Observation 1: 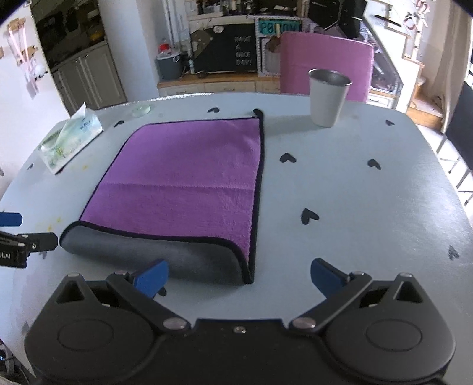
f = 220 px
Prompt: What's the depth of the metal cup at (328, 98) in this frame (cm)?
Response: The range from the camera to the metal cup at (328, 98) is 34.3 cm.

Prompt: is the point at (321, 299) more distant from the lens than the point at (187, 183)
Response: No

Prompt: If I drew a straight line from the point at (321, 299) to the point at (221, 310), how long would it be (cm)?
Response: From the point at (321, 299) to the point at (221, 310) it is 11.0 cm.

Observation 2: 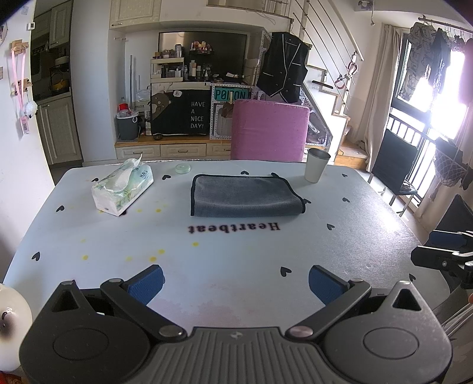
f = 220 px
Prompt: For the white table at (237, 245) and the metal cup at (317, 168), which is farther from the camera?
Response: Of the white table at (237, 245) and the metal cup at (317, 168), the one farther from the camera is the metal cup.

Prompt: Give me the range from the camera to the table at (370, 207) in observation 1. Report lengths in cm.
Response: The camera sees the table at (370, 207) in observation 1 at a depth of 28.2 cm.

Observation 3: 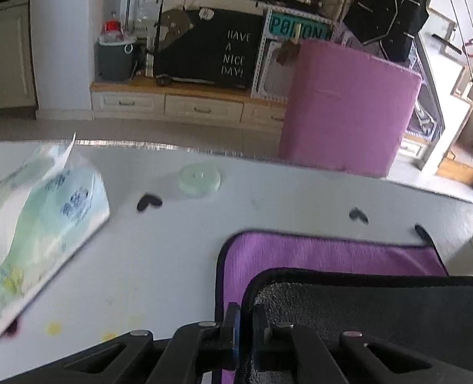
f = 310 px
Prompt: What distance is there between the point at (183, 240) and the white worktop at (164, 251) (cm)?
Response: The direct distance between the point at (183, 240) and the white worktop at (164, 251) works out to 2.3 cm.

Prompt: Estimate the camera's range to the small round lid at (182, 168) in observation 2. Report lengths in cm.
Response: The camera is separated from the small round lid at (182, 168) in observation 2 by 68.8 cm.

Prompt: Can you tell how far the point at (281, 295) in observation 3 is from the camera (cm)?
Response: The camera is separated from the point at (281, 295) in observation 3 by 15.8 cm.

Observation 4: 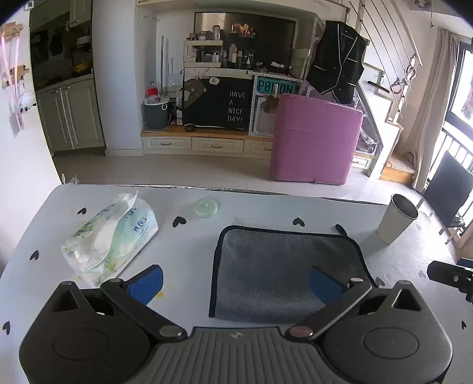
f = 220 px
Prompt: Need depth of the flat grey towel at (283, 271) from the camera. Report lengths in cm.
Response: The flat grey towel at (283, 271) sits 37.0 cm from the camera.

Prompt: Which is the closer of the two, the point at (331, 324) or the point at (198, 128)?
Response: In the comparison between the point at (331, 324) and the point at (198, 128), the closer to the camera is the point at (331, 324).

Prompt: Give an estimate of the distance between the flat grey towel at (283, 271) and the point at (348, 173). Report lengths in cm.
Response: The direct distance between the flat grey towel at (283, 271) and the point at (348, 173) works out to 217.9 cm.

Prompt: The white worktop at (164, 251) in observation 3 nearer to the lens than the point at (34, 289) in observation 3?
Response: No

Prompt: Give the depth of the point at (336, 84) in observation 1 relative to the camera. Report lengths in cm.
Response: From the lens, the point at (336, 84) in observation 1 is about 35.2 cm away.

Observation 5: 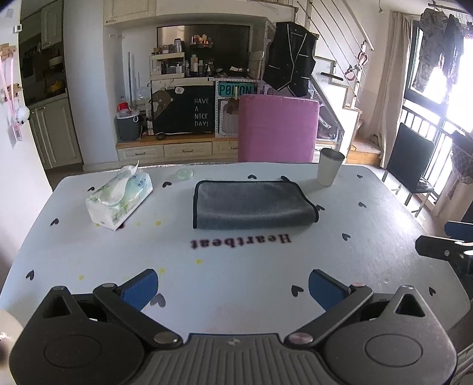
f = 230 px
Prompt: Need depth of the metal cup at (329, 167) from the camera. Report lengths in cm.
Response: The metal cup at (329, 167) has a depth from the camera of 64.9 cm.

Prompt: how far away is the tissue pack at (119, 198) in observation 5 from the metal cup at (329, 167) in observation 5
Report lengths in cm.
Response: The direct distance between the metal cup at (329, 167) in observation 5 and the tissue pack at (119, 198) in observation 5 works out to 58.4 cm.

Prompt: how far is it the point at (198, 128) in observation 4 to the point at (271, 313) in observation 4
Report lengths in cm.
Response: The segment joining the point at (198, 128) in observation 4 and the point at (271, 313) in observation 4 has a length of 193.4 cm.

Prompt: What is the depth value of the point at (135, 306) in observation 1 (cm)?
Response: The point at (135, 306) in observation 1 is at a depth of 6.3 cm.

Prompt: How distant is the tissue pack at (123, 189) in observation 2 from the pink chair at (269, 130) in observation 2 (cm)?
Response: Going straight from the pink chair at (269, 130) in observation 2 to the tissue pack at (123, 189) in observation 2 covers 171.5 cm.

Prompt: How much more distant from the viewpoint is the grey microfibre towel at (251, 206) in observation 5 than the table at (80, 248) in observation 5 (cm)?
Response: Subtracting the depth of the table at (80, 248) in observation 5 from that of the grey microfibre towel at (251, 206) in observation 5 gives 14.4 cm.

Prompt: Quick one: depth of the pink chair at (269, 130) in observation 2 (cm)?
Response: From the look of it, the pink chair at (269, 130) in observation 2 is 193.1 cm from the camera.

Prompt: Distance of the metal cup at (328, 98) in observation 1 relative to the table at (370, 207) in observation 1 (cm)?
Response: Measured point to point, the table at (370, 207) in observation 1 and the metal cup at (328, 98) in observation 1 are 20.9 cm apart.

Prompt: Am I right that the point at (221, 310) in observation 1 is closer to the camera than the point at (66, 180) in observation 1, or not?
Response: Yes

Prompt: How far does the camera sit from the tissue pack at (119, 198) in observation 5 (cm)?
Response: The tissue pack at (119, 198) in observation 5 has a depth from the camera of 48.3 cm.

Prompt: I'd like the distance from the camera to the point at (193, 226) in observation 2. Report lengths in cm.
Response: The estimated depth of the point at (193, 226) in observation 2 from the camera is 51.1 cm.

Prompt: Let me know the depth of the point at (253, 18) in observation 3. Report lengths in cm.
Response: From the look of it, the point at (253, 18) in observation 3 is 158.7 cm from the camera.

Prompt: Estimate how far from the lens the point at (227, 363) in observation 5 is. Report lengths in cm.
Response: Seen from the camera, the point at (227, 363) in observation 5 lies at a depth of 4.7 cm.

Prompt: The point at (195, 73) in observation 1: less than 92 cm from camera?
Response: No

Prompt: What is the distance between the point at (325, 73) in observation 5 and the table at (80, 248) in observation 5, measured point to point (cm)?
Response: The straight-line distance between the point at (325, 73) in observation 5 and the table at (80, 248) in observation 5 is 231.1 cm.

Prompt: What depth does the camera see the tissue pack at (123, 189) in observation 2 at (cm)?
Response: Along the camera's viewing axis, the tissue pack at (123, 189) in observation 2 is 49.6 cm out.

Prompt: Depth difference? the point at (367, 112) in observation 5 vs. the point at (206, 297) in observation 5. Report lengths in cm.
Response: The extra depth of the point at (367, 112) in observation 5 over the point at (206, 297) in observation 5 is 230.5 cm.

